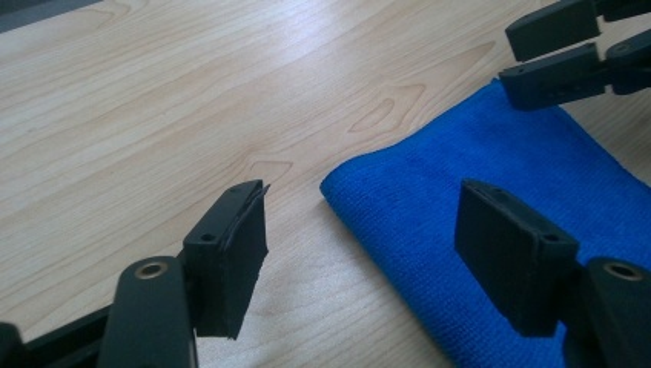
i need the depth for the folded blue microfibre cloth at column 432, row 195
[inches] Round it. Answer: about 6 in
Depth estimate for the point at column 366, row 108, please. [inches] Round it. Answer: about 8 in
Is the point at column 189, row 246 in front of the point at column 616, row 32, as seen from the camera? Answer: yes
quick q: the point at column 479, row 236 under 2 in from the cam? Answer: no
